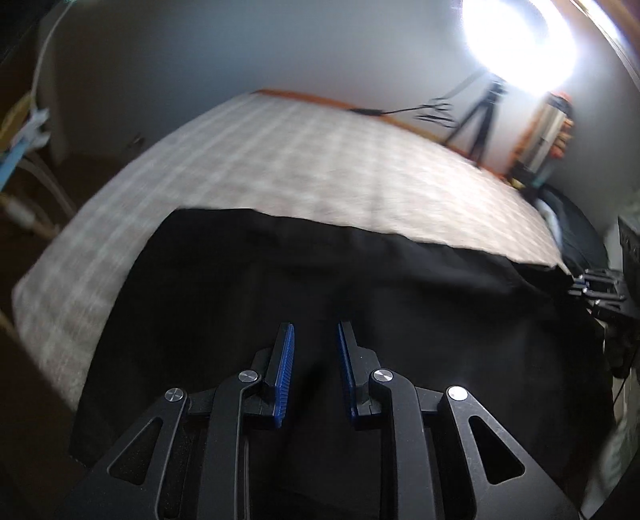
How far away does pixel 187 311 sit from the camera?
120mm

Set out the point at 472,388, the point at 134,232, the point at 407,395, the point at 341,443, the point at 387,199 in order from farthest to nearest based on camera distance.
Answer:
the point at 387,199 > the point at 134,232 > the point at 472,388 > the point at 341,443 > the point at 407,395

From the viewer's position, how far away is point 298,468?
0.272ft

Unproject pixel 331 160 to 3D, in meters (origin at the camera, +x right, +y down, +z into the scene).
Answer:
(0.016, -0.117, 0.259)

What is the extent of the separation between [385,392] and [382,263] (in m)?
0.107

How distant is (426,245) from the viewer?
19.4cm

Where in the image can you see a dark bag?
(576, 228)

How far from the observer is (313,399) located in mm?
104

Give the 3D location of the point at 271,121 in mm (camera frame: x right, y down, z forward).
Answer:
(-66, -206, 306)

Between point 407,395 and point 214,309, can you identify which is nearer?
point 407,395

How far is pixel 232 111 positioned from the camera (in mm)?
319

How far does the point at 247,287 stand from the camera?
5.31 inches

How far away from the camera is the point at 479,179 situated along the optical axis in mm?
370

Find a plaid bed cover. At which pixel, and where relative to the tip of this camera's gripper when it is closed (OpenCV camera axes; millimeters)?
(320, 168), offset (4, -136, 113)

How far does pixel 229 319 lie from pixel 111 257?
11.5 cm

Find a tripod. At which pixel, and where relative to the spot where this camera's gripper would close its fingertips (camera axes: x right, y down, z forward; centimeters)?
[487, 121], offset (33.7, -32.0, 20.8)

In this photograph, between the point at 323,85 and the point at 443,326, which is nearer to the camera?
the point at 443,326

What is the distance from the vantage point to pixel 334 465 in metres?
0.085

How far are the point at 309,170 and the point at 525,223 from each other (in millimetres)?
404

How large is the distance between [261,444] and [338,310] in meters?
0.083
